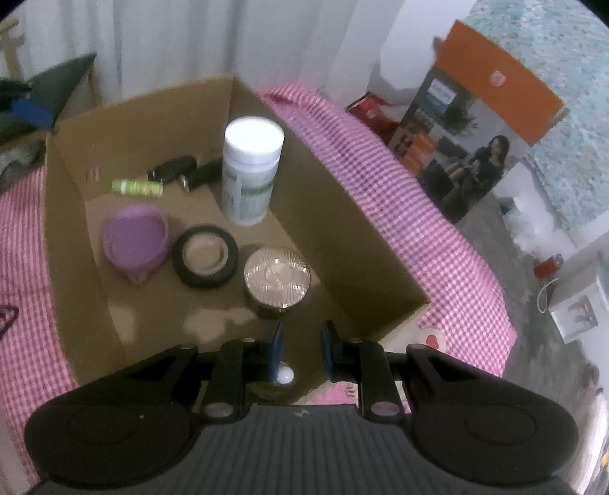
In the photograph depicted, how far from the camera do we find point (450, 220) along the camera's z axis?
1.011 metres

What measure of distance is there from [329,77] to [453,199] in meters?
0.914

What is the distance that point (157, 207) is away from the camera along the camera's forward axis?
28.5cm

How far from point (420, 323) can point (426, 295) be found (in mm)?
126

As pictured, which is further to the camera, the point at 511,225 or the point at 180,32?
the point at 511,225

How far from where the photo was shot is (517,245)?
46.14 inches

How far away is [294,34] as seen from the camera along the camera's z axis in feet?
3.188

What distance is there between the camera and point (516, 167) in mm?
1135

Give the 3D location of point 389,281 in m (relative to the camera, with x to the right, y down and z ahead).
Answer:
(0.064, 0.016, 0.205)

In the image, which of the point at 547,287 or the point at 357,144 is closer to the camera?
the point at 357,144

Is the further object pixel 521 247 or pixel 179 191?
pixel 521 247

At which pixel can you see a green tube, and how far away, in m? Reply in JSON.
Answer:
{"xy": [137, 187], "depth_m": 0.277}

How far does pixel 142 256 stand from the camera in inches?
9.70

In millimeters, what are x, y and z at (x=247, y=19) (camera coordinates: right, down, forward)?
(-224, -970, 838)

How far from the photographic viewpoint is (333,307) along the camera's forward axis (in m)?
0.277

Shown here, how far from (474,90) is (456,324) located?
2.664ft

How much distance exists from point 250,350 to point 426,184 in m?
1.105

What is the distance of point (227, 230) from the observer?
292 millimetres
